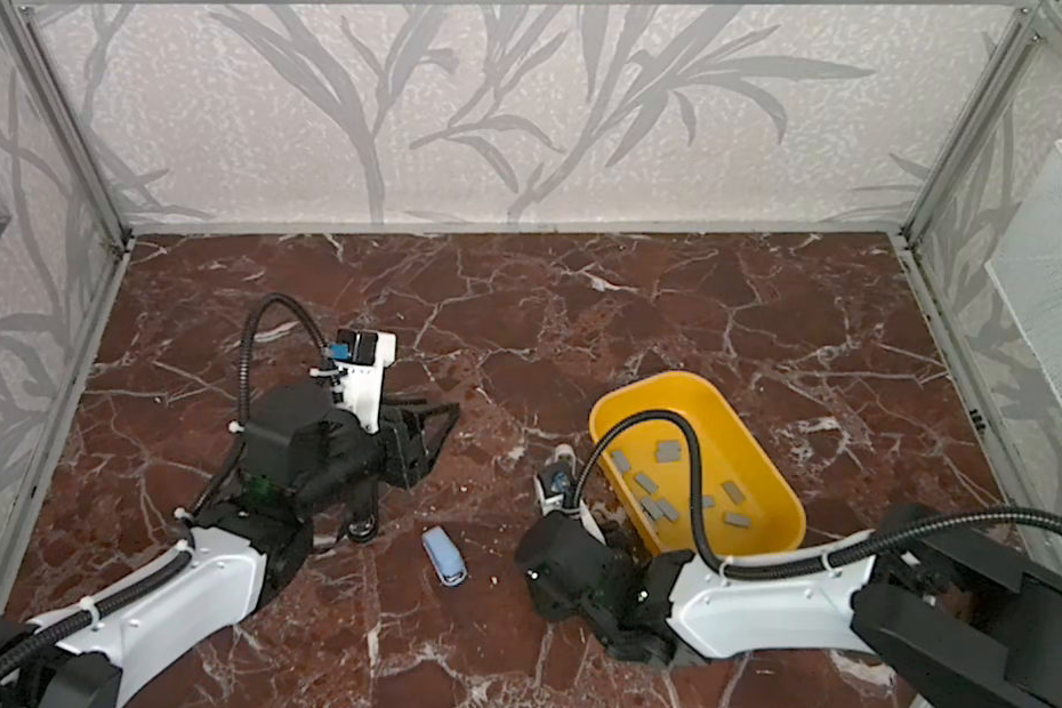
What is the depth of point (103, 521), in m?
0.953
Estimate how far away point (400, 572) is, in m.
0.913
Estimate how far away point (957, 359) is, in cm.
113.7
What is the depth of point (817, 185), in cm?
123.9
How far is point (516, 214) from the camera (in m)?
1.273
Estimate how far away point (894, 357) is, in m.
1.104
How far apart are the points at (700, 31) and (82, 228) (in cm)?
88.4
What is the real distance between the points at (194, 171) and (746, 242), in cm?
79.9
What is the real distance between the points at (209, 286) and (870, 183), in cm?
96.0
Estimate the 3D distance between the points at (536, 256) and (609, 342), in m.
0.176
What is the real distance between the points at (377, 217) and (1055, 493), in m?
0.955
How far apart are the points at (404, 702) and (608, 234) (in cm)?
69.7
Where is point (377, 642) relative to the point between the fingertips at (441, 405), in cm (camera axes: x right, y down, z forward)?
-6.7, 24.6, 1.7
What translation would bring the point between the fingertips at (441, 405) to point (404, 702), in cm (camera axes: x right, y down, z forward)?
-3.5, 29.0, -2.1
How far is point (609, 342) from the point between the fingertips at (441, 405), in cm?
34.3
